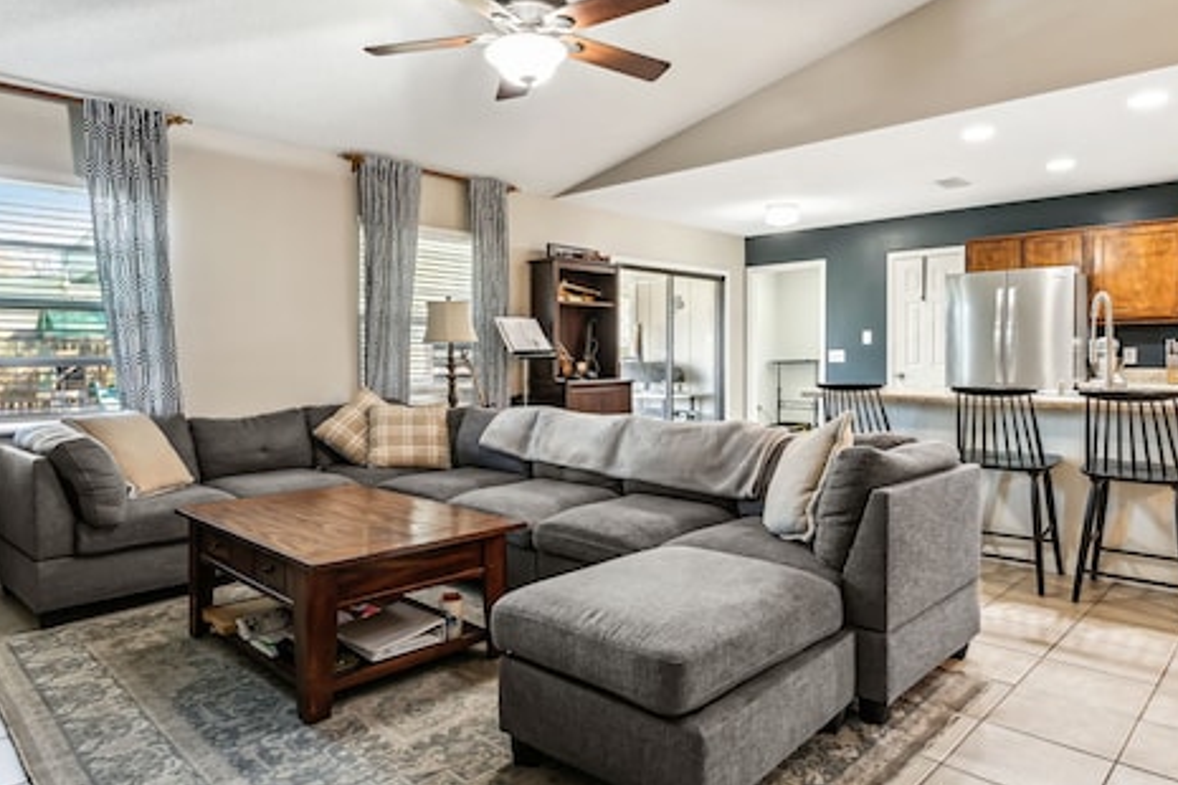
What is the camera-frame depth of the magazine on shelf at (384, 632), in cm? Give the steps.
Opposite edges: (342, 646), (439, 615)
Actual span parallel to the image plane: about 36.2 cm
Span in the image = sqrt((439 - 342)^2 + (646 - 615)^2) = 102 px
Focal length: about 750 px
Distance = focal length * actual span / span in the image = 750 * 36.2 / 102 = 266.2 cm
